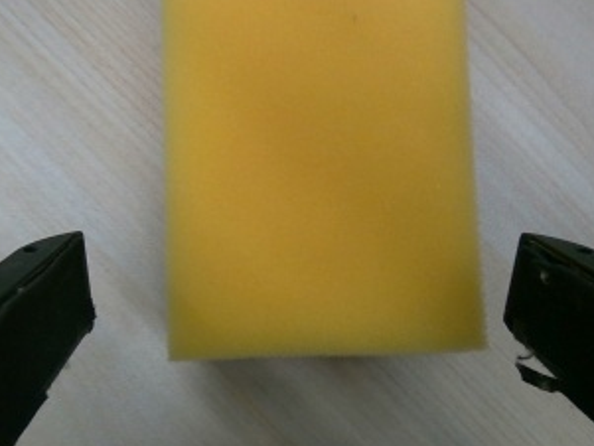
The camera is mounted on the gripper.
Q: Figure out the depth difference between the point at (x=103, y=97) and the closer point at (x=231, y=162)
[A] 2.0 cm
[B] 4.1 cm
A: [B]
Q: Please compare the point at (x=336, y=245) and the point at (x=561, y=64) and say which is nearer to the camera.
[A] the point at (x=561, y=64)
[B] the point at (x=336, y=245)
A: [B]
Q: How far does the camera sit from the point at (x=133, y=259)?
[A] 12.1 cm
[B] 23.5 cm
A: [A]
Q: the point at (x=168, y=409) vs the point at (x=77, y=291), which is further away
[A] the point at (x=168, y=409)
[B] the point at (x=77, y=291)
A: [A]
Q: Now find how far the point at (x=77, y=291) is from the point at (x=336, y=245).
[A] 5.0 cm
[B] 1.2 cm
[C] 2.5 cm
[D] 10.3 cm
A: [A]
